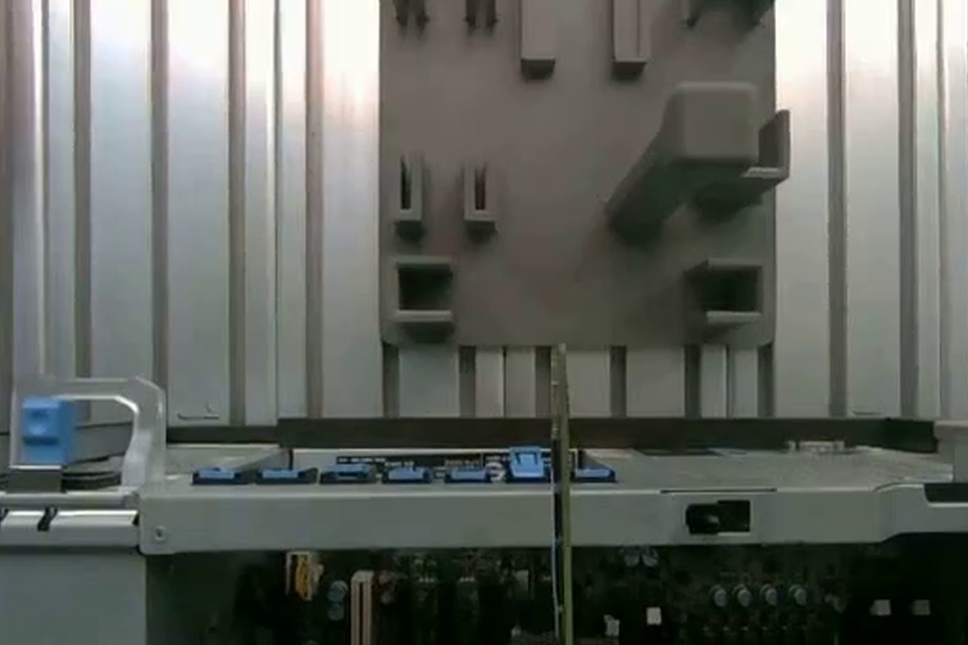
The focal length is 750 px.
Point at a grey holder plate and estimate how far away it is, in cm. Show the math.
Location: (540, 53)
Opposite edges: (382, 133), (787, 133)
Apparent size = 787 - 382 = 405 px
Physical size ≈ 20.0 cm
Distance from the camera = focal length · physical size / apparent size = 750 · 20.0 / 405 = 37.0 cm
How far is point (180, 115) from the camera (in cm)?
38.4
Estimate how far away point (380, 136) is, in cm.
38.3
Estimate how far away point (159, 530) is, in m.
0.219
